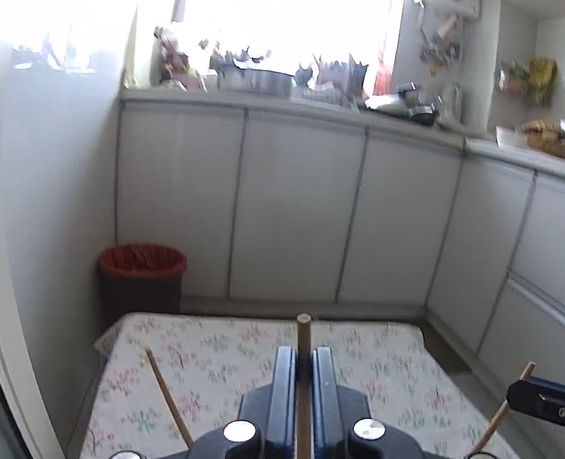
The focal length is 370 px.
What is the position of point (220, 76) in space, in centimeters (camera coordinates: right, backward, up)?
(-20.3, -111.2, 49.8)

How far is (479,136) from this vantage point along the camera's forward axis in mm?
1265

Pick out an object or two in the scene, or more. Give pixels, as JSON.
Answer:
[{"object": "light wooden chopstick", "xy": [303, 428]}]

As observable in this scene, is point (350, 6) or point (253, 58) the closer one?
point (253, 58)

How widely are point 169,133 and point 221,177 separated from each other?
0.218 metres

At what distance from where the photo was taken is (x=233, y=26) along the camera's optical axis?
1588 mm

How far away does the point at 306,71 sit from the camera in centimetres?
165.2

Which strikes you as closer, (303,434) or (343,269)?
(303,434)

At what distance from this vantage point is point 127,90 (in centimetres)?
100.4

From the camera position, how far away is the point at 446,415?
49.9 centimetres

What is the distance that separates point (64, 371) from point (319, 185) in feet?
3.061

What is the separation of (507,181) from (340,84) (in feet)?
3.044

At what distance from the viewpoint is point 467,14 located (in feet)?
4.820

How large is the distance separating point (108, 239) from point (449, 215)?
1220mm

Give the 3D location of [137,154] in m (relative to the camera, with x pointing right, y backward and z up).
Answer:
(-0.457, -1.086, 0.244)

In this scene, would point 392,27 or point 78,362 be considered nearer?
point 78,362

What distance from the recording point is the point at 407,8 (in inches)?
61.12

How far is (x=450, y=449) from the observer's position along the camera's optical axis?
0.427 metres
